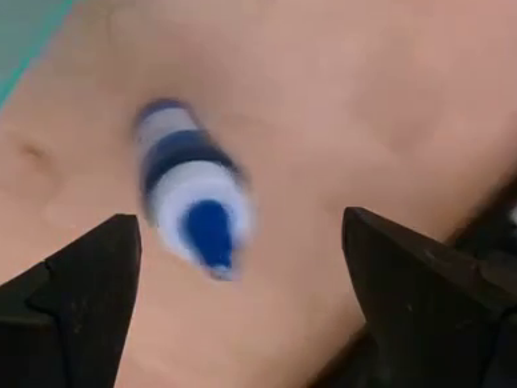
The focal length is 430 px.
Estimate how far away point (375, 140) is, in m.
0.241
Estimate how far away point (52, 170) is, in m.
0.210
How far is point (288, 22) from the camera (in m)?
0.208
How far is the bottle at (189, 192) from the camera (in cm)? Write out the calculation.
Actual span ~ 3.1 cm
Endpoints: (149, 218), (234, 163)
Apparent span = sqrt((234 - 149)**2 + (218 - 163)**2) = 101 px
Distance = focal length * actual span / apparent span = 430 * 3.1 / 101 = 13.2 cm
